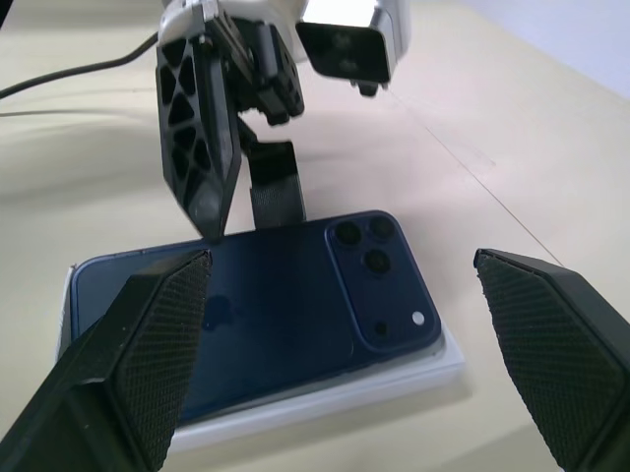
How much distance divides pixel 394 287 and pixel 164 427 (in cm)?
14.8

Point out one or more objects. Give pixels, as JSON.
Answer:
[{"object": "phone", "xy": [286, 315]}]

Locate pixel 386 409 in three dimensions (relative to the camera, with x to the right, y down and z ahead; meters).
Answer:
(0.035, 0.080, 0.178)

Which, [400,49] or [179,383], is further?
[400,49]

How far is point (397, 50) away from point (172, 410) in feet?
0.519

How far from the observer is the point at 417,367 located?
0.193 meters

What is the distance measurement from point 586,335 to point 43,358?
205mm

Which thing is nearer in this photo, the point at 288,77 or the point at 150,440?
the point at 150,440

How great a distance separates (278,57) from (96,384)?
0.487 ft

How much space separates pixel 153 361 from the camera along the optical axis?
66mm

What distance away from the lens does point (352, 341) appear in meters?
0.181

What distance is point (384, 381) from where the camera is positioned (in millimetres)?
184

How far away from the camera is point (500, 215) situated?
30.3 centimetres

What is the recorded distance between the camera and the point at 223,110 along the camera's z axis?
0.448 feet

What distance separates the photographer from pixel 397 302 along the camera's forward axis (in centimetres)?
19.6

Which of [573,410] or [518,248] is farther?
[518,248]

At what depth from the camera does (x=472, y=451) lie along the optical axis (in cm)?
16.9

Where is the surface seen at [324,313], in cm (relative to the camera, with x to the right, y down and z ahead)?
(0.7, 3.7, 18.6)
